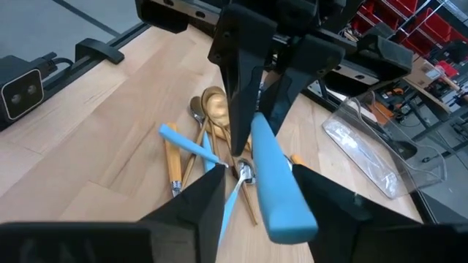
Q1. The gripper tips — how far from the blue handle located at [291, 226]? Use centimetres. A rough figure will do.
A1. roughly 4 centimetres

